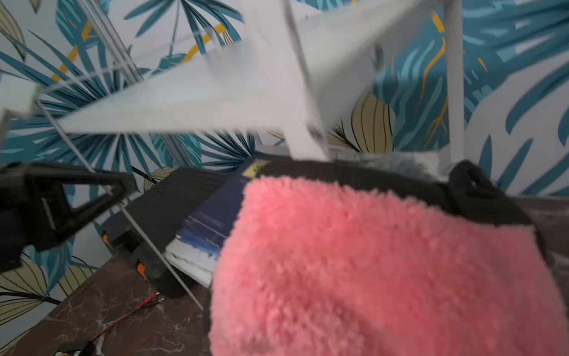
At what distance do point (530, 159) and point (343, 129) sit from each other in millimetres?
323

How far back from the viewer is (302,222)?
8.0 cm

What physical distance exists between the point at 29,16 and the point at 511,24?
0.95 m

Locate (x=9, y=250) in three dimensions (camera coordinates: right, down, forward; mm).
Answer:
(-210, 51, 216)

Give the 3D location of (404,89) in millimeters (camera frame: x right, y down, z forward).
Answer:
(214, -146, 444)

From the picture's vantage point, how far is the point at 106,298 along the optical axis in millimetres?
601

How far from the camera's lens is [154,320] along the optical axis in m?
0.50

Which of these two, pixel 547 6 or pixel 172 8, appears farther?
pixel 172 8

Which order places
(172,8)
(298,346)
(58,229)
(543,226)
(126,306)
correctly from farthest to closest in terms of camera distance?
(172,8), (126,306), (543,226), (58,229), (298,346)

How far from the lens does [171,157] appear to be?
909mm

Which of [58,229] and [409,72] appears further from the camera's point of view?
[409,72]

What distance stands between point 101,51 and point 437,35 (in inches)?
32.56

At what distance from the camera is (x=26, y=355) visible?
1.805ft

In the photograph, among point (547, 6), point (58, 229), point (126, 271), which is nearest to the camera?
point (58, 229)

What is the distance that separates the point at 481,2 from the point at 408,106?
0.17m

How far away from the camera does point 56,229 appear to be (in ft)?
0.80

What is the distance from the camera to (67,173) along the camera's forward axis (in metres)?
0.25

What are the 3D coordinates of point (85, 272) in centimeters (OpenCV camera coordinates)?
(-52.2, 23.2, 73.3)

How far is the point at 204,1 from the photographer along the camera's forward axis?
1.802 ft

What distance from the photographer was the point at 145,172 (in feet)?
2.77

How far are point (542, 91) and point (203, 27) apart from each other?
634mm

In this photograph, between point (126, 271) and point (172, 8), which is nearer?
point (172, 8)

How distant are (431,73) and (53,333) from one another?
85.7 centimetres
